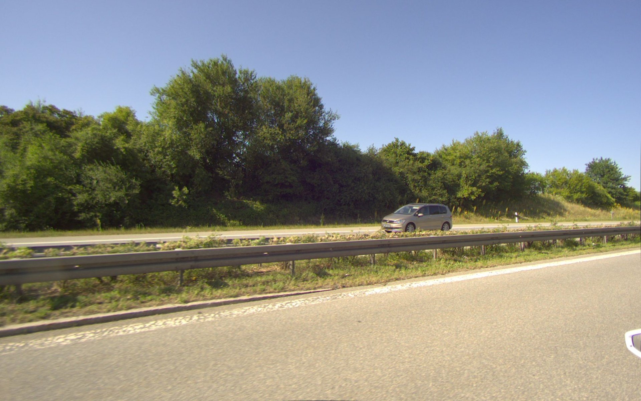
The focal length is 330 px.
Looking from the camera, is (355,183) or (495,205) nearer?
(355,183)

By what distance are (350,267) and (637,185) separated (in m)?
97.3

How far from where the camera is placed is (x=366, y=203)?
27738 mm

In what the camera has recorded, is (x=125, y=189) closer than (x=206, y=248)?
No

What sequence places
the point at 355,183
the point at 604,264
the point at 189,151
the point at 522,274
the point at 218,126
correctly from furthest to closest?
the point at 355,183
the point at 218,126
the point at 189,151
the point at 604,264
the point at 522,274

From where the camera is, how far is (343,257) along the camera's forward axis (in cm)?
733

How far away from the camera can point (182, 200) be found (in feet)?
64.6

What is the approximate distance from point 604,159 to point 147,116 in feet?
245

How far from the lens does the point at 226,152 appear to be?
76.1ft

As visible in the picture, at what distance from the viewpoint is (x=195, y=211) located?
20.8 meters

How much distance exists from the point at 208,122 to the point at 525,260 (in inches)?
757

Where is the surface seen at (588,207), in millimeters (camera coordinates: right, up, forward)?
(38722, -611, 47999)

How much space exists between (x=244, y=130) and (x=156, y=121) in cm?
610

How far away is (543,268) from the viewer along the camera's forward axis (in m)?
7.36

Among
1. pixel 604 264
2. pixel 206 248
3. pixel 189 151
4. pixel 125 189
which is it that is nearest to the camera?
pixel 206 248

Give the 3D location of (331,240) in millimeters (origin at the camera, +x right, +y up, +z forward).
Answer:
(163, -698, 6431)

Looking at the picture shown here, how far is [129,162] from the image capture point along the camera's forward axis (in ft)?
63.9

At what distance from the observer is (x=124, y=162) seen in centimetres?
1961

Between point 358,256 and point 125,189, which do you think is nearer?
point 358,256

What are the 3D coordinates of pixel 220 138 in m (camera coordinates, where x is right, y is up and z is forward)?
(-7.22, 4.34, 23.08)

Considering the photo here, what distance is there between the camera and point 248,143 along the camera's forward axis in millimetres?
22528

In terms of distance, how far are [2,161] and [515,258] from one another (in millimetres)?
22583

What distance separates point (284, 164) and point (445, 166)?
20074 mm
